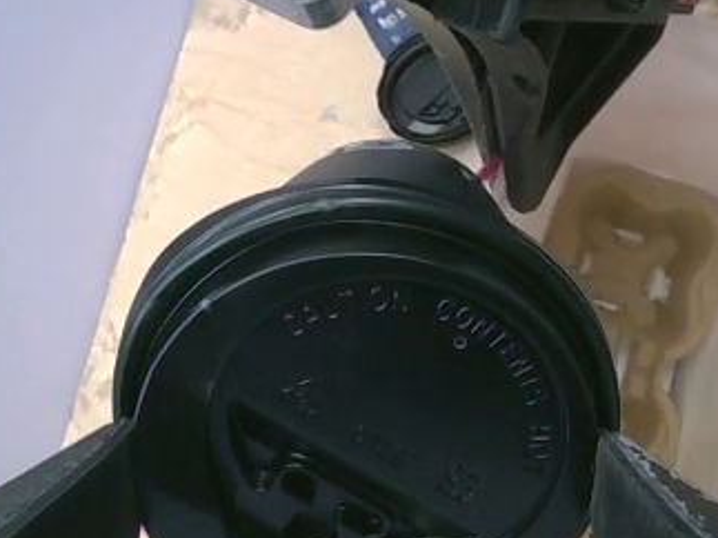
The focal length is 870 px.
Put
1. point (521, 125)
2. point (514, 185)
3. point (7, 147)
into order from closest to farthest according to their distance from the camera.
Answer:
point (521, 125), point (514, 185), point (7, 147)

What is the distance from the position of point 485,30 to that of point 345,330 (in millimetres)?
98

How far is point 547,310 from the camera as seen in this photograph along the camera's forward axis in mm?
139

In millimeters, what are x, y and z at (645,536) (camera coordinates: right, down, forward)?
(37, 34, 107)

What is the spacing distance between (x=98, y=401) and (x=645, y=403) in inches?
18.16

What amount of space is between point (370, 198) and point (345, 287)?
0.014 meters

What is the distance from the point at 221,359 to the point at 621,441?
6.5 cm

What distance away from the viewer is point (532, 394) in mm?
140

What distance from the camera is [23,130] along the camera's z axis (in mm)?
681

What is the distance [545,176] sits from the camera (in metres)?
0.296

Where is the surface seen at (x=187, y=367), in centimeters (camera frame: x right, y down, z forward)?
(-2.8, 1.6, 14.2)

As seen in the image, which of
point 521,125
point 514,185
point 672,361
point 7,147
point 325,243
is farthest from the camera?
point 7,147

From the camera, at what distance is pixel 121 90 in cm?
76.4

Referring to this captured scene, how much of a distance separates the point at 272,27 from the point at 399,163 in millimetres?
656

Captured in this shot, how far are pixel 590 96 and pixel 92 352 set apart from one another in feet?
1.863

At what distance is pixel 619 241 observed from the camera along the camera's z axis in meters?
0.467

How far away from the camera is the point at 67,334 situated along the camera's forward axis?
0.729 m

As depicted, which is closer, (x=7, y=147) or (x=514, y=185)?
(x=514, y=185)

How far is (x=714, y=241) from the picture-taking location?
444mm

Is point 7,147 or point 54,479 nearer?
point 54,479

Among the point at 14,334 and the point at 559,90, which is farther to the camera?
the point at 14,334

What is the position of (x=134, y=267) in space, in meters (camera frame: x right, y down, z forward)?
(-0.191, 0.000, 0.757)

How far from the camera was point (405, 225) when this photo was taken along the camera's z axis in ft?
0.452
